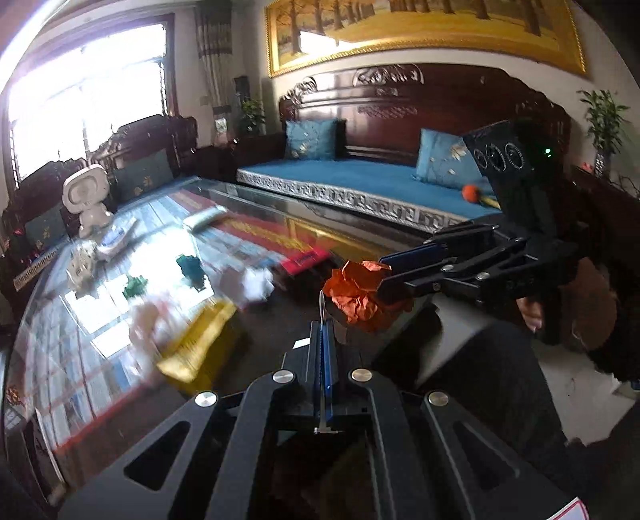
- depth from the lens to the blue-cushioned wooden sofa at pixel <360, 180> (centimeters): 114.1
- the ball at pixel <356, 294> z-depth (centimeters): 17.6
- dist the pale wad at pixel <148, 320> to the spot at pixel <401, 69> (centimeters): 161.9
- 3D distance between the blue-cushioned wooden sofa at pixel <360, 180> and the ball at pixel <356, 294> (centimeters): 107.6
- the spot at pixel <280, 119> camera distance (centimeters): 193.2
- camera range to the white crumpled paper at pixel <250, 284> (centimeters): 36.3
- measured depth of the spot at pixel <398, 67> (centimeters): 104.8
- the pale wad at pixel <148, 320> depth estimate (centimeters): 25.5
